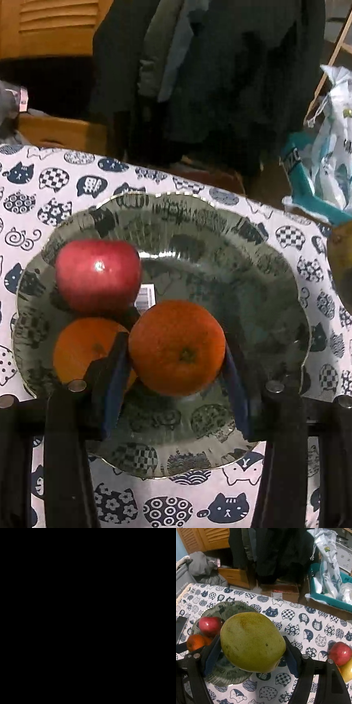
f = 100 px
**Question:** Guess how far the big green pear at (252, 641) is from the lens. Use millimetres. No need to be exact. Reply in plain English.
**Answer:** It's about 82 mm away.

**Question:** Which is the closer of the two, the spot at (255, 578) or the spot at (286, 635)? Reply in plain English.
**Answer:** Closer: the spot at (286, 635)

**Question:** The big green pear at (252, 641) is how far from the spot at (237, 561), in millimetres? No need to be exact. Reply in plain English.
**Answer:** approx 573 mm

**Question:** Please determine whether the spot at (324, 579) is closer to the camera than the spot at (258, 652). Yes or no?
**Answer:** no

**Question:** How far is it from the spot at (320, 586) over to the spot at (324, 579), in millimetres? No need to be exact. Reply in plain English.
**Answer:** That's roughly 47 mm.

